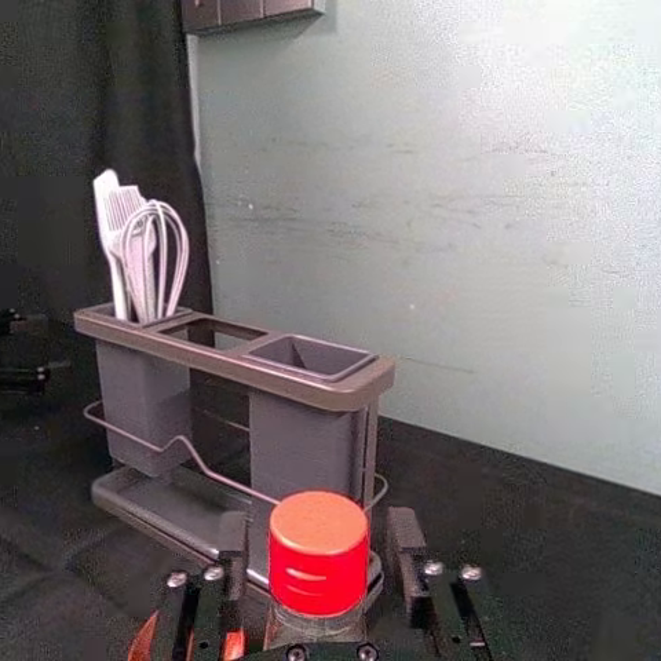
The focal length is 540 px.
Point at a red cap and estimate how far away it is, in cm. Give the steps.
Location: (320, 554)
Edge pixels: (319, 490), (319, 618)
Span in the image = 618 - 490 = 128 px
Physical span ≈ 3.5 cm
Depth = focal length * physical span / span in the image = 540 * 3.5 / 128 = 14.8 cm
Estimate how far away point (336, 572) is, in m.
0.145
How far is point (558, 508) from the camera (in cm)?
43.2
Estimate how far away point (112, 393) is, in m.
0.401
